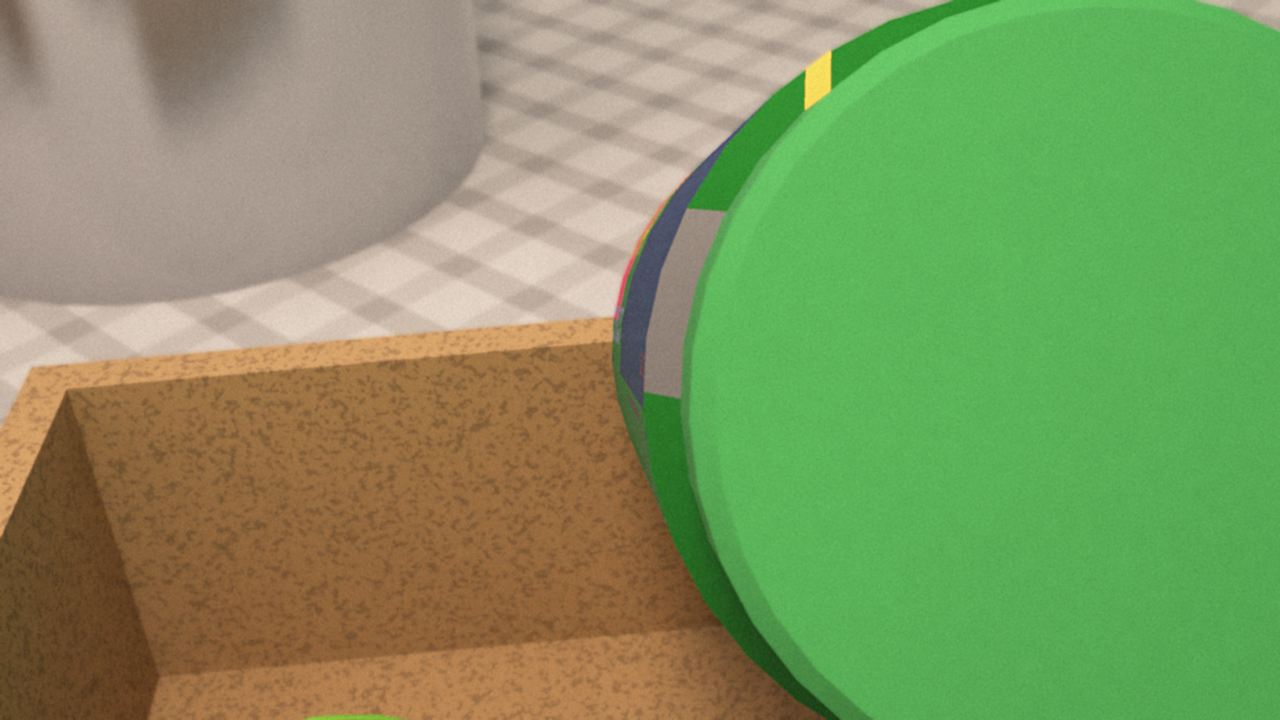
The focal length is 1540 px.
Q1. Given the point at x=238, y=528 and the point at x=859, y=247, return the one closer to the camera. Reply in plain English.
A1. I'd say the point at x=859, y=247.

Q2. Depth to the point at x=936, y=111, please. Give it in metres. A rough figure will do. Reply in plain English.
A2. It's about 0.13m away.

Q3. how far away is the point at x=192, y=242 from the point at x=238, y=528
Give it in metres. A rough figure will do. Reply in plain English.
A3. Best guess: 0.17m.

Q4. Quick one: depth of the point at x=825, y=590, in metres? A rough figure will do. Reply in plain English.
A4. The point at x=825, y=590 sits about 0.13m away.

